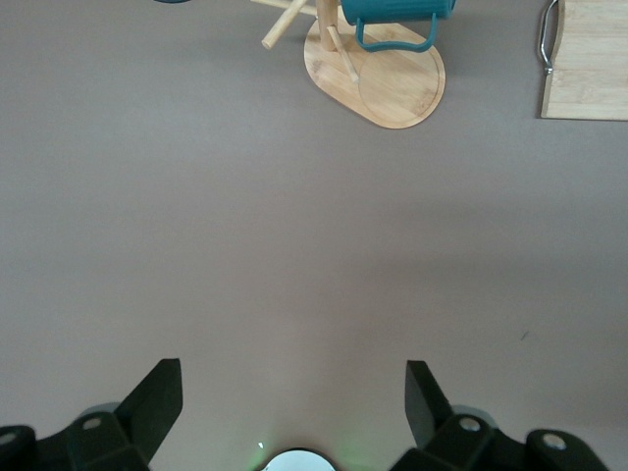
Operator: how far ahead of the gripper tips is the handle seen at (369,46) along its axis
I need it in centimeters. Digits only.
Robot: 25.7
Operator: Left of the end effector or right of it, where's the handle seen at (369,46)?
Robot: right
